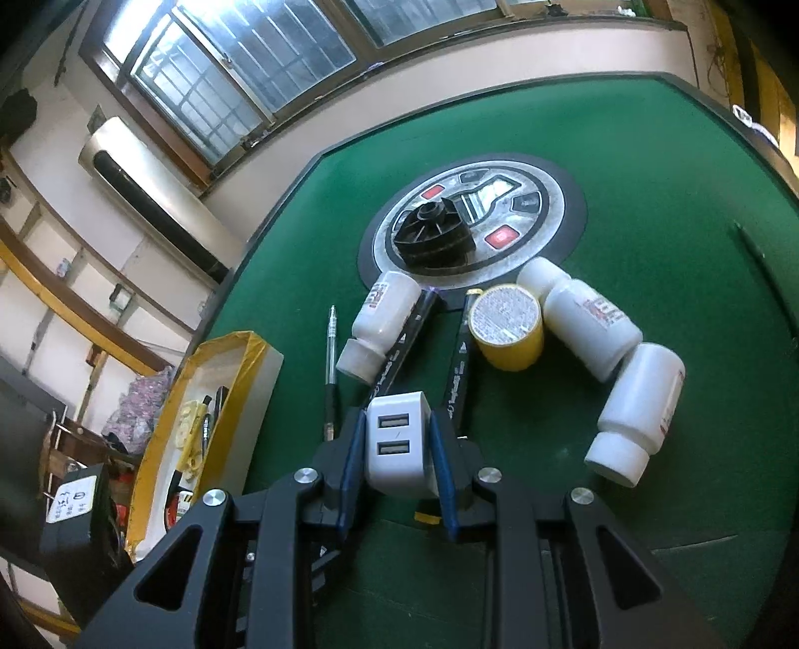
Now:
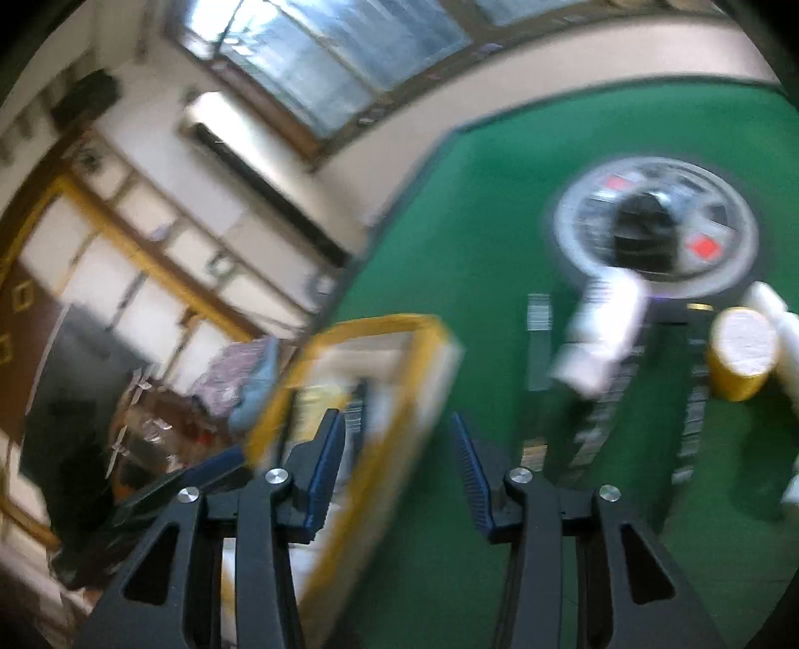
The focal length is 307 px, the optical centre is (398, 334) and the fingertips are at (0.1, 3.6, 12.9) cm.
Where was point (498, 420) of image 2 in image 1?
[318, 412]
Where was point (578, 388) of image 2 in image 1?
[358, 377]
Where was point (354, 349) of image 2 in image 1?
[214, 366]
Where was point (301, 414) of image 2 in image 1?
[178, 428]
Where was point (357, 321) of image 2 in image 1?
[213, 341]
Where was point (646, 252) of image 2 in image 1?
[438, 252]
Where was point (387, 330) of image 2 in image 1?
[232, 346]
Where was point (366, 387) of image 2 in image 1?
[221, 397]
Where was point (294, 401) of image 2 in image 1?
[174, 420]
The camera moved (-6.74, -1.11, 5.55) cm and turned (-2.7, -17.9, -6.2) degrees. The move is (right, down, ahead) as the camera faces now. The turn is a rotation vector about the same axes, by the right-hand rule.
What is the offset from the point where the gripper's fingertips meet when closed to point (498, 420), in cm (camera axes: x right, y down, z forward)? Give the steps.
Same point in image 1: (318, 412)
Lens distortion: too large to triangulate
Estimated depth ≈ 19.0 cm
Right of the camera ≈ 6.6 cm
Down from the camera ≈ 5.7 cm
From the fingertips = (right, down, depth) − fingertips = (6.6, 5.7, 19.0) − (0.1, 3.6, 12.9) = (6.5, 2.1, 6.1) cm
If I closed now, would that point be between the fingertips? no
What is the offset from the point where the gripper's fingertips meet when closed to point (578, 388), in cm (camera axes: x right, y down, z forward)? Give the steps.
Same point in image 1: (358, 377)
Lens distortion: too large to triangulate
Estimated depth ≈ 14.2 cm
Right of the camera ≈ 9.6 cm
Down from the camera ≈ 2.9 cm
From the fingertips = (right, down, depth) − fingertips = (9.6, 2.9, 14.2) − (0.1, 3.6, 12.9) = (9.5, -0.7, 1.3) cm
If I closed now, would that point be between the fingertips? no
